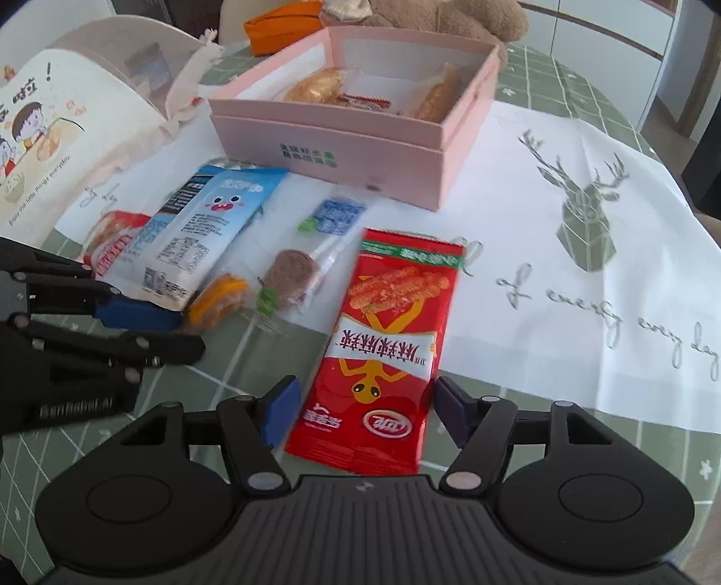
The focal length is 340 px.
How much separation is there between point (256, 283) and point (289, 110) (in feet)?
0.387

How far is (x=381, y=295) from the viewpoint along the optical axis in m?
0.179

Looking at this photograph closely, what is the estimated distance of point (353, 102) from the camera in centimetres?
26.1

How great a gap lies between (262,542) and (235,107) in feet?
0.866

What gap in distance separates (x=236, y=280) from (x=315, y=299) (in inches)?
1.99

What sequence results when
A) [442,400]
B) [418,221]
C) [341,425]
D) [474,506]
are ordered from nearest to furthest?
[474,506], [442,400], [341,425], [418,221]

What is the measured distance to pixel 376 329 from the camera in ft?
0.554

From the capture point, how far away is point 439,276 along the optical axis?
18.2 centimetres

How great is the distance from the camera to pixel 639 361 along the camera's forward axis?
0.153m

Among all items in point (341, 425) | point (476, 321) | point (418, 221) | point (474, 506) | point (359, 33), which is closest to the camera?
point (474, 506)

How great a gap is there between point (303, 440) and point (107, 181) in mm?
379

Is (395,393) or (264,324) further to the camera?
(264,324)

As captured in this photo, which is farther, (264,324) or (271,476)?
(264,324)

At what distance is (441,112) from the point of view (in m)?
0.226

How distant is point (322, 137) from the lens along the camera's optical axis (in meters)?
0.200

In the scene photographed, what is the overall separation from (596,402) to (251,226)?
0.249m

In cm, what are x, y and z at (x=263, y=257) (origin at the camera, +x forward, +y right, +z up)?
(21.2, -6.6, 3.0)

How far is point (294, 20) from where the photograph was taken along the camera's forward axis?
34.6 centimetres

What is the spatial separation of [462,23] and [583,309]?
1.142ft

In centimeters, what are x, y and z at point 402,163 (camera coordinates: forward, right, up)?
(19.6, 2.4, 8.8)

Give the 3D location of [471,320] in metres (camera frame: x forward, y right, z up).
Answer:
(0.179, 0.059, -0.009)

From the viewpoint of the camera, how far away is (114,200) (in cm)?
27.5
